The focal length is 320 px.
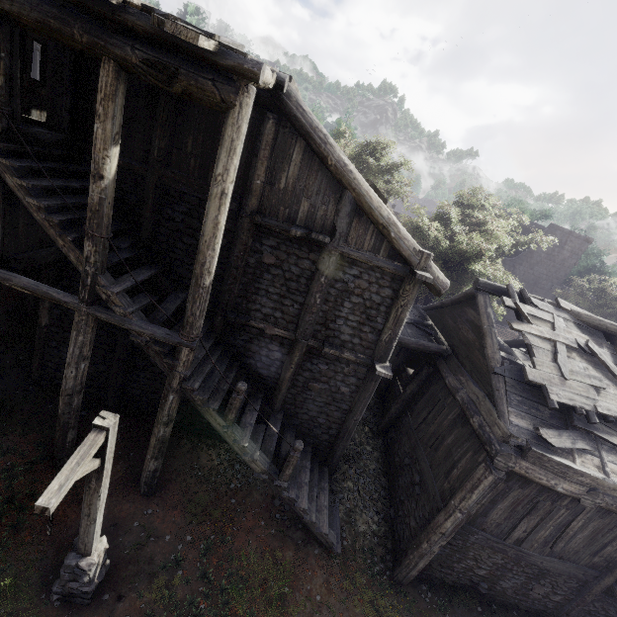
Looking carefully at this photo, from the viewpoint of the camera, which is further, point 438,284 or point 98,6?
point 438,284

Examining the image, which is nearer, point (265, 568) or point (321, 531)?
point (265, 568)

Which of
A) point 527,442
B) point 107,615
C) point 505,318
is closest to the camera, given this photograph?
point 107,615

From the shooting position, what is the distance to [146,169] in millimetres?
7910

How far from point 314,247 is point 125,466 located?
8.40m

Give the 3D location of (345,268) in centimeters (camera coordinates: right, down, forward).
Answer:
(101, -111, 868)

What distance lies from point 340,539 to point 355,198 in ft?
32.7

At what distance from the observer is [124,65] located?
531 cm

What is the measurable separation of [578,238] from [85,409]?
3660 cm

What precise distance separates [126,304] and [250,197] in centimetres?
389

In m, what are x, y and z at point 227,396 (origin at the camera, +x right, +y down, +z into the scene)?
(-2.61, 2.81, 10.23)

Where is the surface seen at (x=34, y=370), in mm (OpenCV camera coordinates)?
(-8831, 1970, 10117)

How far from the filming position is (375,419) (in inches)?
555

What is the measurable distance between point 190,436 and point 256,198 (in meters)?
8.07

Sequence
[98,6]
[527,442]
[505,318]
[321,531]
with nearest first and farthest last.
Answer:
[98,6], [527,442], [321,531], [505,318]

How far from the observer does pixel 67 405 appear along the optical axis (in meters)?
7.82

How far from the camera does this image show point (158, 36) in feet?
16.4

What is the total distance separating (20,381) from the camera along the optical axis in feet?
33.1

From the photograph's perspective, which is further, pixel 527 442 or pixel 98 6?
pixel 527 442

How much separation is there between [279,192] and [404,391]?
9.27 metres

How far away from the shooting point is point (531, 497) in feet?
27.4

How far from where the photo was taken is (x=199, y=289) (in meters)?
6.66

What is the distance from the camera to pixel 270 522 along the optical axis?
9.46 metres
